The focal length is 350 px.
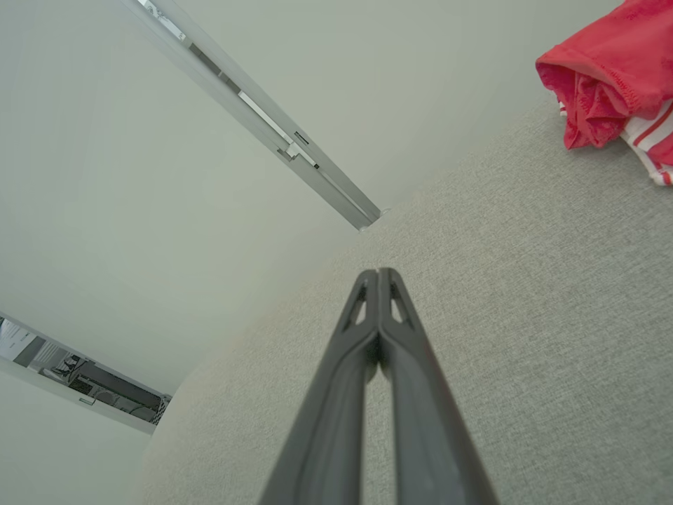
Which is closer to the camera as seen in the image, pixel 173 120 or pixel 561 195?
pixel 561 195

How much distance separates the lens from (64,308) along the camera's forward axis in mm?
1052

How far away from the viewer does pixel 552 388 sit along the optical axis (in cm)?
17.0

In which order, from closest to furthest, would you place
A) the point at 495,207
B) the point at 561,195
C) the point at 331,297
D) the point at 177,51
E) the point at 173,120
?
the point at 561,195
the point at 495,207
the point at 331,297
the point at 177,51
the point at 173,120

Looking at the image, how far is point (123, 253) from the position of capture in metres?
0.93

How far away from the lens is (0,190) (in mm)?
852

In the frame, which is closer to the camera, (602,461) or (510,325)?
(602,461)

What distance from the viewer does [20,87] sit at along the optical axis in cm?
72.1

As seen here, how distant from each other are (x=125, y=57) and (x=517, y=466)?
2.816 feet

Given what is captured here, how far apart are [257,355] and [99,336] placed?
0.91 metres

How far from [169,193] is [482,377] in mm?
815

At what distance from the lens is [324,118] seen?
71.1 centimetres

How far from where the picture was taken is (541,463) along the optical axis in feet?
0.51

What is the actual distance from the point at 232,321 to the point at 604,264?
99.2 centimetres

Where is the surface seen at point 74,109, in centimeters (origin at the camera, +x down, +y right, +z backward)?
(-29.6, -53.9, -73.8)

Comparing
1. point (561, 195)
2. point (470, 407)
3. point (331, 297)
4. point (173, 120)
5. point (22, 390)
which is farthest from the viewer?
point (22, 390)

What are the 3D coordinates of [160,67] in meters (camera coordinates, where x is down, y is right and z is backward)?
(-0.356, -0.339, -0.684)

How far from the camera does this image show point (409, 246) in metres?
0.35

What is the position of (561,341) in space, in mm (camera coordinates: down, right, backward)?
(49, 123, -179)

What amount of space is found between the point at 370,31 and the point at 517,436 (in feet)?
2.19

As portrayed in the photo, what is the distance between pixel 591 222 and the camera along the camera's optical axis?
209 mm

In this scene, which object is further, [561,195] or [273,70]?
[273,70]

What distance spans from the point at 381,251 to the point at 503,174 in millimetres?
152
